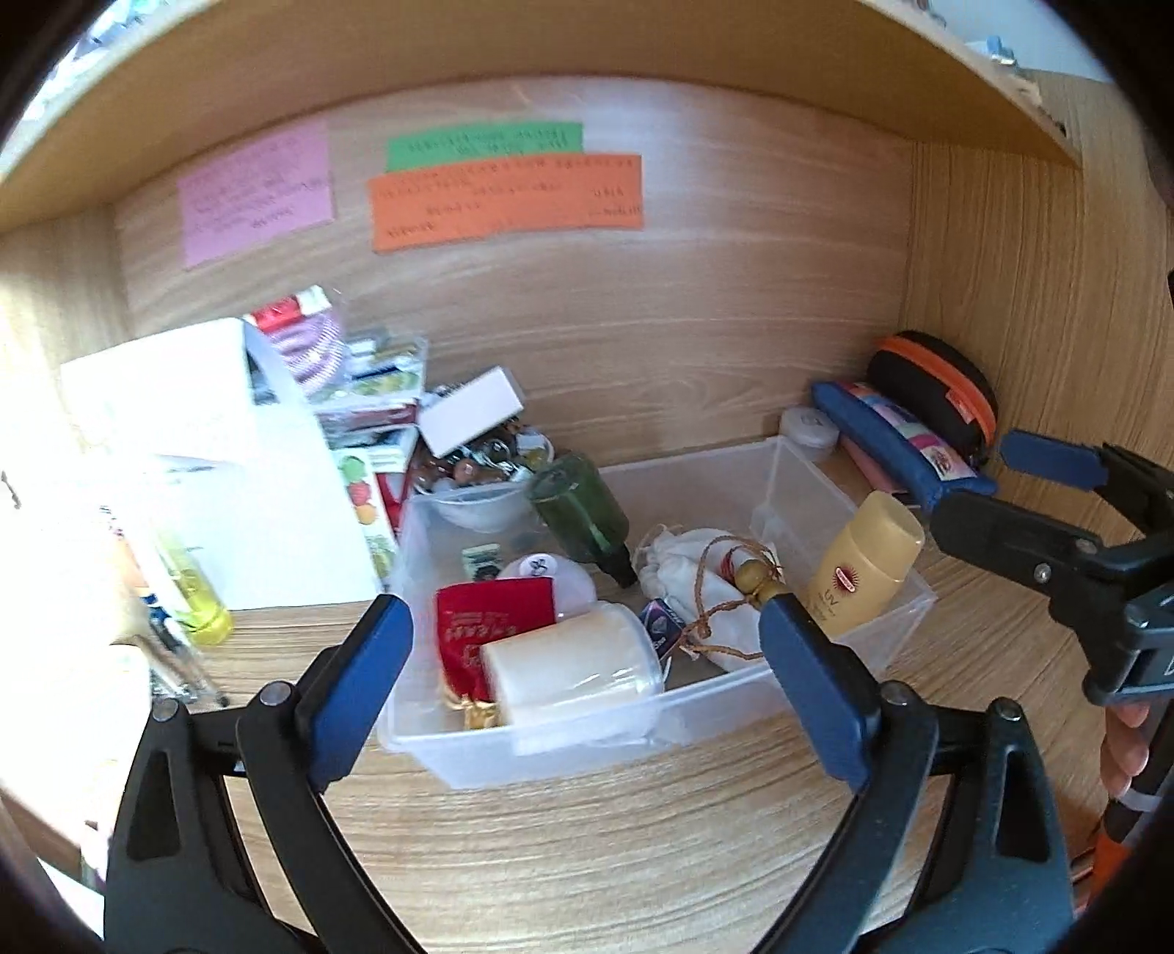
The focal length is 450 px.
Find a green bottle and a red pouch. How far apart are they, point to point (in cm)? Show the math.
Green bottle: pixel (569, 492), depth: about 22.9 cm
Red pouch: pixel (475, 614), depth: about 22.1 cm
Difference in the image plane: about 8.0 cm
Depth difference = 22.9 - 22.1 = 0.8 cm
Distance = sqrt(difference in the image plane^2 + depth difference^2) = sqrt(8.0^2 + 0.8^2) = 8.0 cm
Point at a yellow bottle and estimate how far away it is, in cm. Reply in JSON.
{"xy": [866, 564], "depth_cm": 18.5}
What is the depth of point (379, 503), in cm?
25.1
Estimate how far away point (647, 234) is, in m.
0.32
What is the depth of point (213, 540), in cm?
21.7
